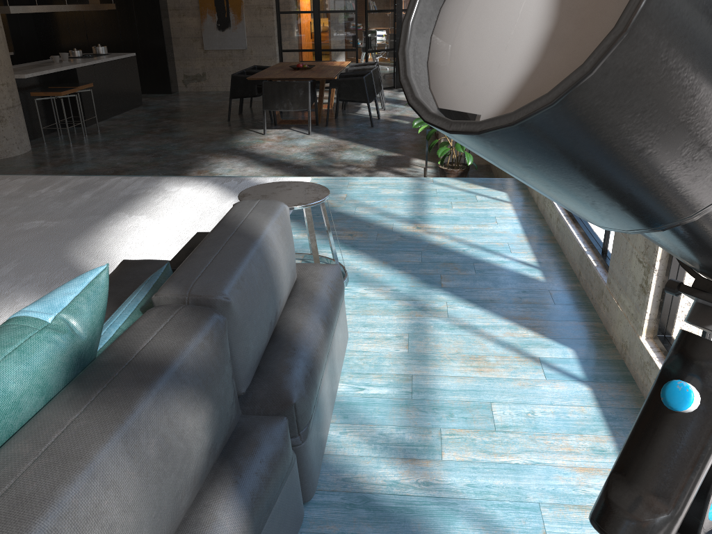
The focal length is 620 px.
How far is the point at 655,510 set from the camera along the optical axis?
46 cm

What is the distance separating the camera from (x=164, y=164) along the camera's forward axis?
7468 mm

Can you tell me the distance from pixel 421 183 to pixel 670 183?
183 inches

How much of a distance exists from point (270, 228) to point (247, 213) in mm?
129

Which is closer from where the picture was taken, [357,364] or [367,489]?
[367,489]

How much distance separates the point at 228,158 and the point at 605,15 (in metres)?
7.77

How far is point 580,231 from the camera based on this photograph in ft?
10.9

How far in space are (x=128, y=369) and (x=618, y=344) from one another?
6.63 ft

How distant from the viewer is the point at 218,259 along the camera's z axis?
172 cm

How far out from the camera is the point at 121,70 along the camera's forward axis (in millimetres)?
10882

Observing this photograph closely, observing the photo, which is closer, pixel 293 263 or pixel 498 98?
pixel 498 98

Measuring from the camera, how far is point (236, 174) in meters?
6.96

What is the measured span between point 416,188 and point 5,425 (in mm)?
3943

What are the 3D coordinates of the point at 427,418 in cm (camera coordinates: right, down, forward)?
(25, 53, 215)

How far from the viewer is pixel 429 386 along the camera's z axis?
2.33m

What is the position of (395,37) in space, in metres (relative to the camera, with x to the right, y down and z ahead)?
(0.83, -4.77, 12.84)

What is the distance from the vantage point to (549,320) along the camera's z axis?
279 cm

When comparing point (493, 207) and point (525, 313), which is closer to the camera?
point (525, 313)

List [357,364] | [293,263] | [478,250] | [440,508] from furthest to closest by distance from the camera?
[478,250] → [357,364] → [293,263] → [440,508]

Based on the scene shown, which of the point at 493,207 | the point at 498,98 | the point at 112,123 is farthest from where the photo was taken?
the point at 112,123

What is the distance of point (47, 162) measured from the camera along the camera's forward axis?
7682mm

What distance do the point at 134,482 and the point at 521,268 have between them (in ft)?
8.62

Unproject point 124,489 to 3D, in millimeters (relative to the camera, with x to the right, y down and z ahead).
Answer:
(-388, 371, 1031)
